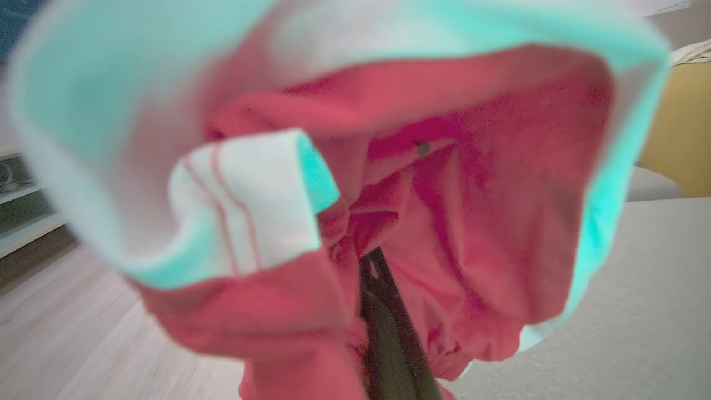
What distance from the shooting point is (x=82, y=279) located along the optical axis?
1.050 m

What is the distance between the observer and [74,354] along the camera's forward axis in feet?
2.368

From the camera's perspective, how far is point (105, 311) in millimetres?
882

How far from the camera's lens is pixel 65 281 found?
1.044m

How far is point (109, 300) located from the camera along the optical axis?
92.7 centimetres

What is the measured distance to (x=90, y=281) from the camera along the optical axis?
1.039 metres

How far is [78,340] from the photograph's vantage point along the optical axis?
0.770 meters
